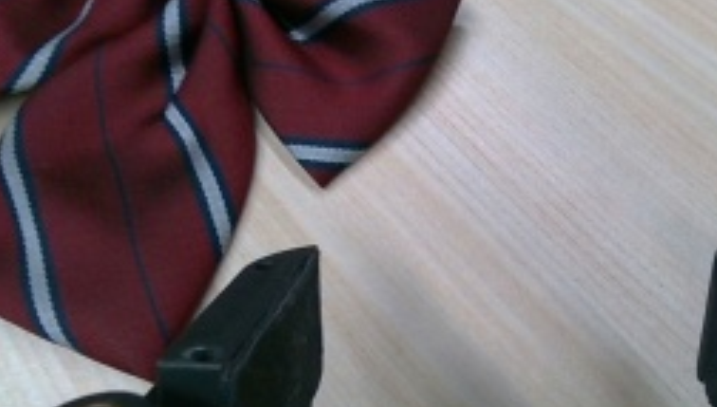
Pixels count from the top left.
more remote of the surface at (206, 399) and the striped bow @ (118, 86) = striped bow @ (118, 86)
the surface at (317, 115) depth estimate (centimetres) = 15.2
depth reading for the surface at (211, 323) (centimetres) = 7.5
